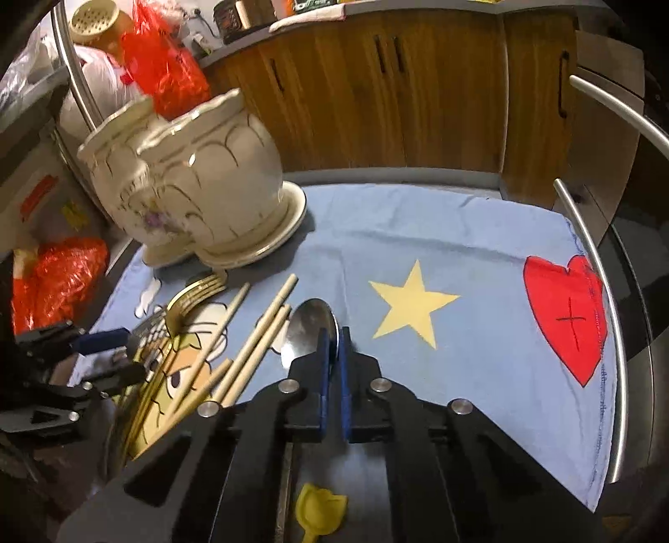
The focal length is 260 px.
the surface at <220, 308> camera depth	17 centimeters
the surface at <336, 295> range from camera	15 centimeters
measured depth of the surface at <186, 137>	11 centimeters
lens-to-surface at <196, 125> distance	11 centimeters
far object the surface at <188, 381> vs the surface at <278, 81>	The surface at <278, 81>
